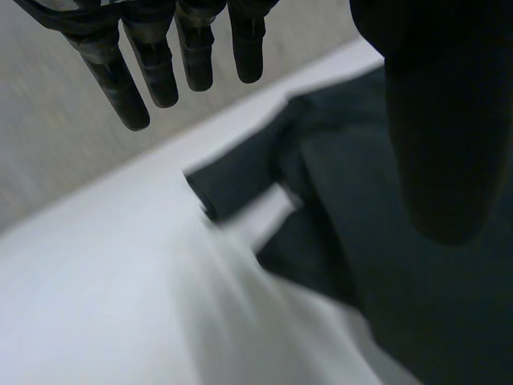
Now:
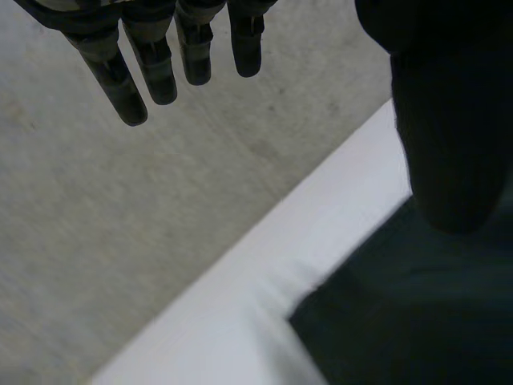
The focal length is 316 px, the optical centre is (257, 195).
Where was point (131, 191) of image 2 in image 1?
[87, 70]
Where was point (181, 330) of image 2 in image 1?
[113, 192]
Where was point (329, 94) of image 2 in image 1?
[280, 35]
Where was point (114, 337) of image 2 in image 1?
[52, 189]
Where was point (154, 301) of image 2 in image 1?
[92, 169]
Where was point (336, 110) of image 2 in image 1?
[281, 51]
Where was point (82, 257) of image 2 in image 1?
[33, 116]
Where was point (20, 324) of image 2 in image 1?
out of view
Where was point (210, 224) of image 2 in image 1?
[152, 119]
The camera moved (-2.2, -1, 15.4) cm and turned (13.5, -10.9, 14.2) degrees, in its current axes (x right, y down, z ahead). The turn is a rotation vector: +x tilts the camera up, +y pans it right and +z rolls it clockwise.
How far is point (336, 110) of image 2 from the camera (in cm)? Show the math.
Same point in image 1: (281, 51)
Lens distortion: small
Without the rotation = (281, 51) rotated by (-13.5, 10.9, -14.2) degrees = (313, 122)
Parallax in x = 313 - 336 = -23 px
Pixels from centre = 313 - 257 = 56 px
Depth = (focal length · move right - pixels from centre · move ahead) / parallax = (316 · (-2.2) - 56 · 15.4) / (-23) = (-695.2 - 862.4) / (-23) = -1557.6 / (-23) = 67.7 cm
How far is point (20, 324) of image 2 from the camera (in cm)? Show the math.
Same point in image 1: out of view, so can't triangulate
Depth ≈ 50.5 cm
